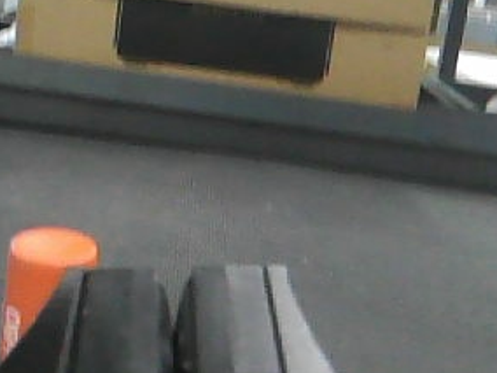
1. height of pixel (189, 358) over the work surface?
It's 206 mm up.
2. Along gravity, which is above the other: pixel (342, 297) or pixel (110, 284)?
It's pixel (110, 284).
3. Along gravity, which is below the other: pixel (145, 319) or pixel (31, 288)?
It's pixel (31, 288).
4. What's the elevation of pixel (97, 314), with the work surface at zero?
It's 206 mm up.
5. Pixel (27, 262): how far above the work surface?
It's 79 mm up.
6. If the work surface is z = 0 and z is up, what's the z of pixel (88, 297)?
Its height is 206 mm.
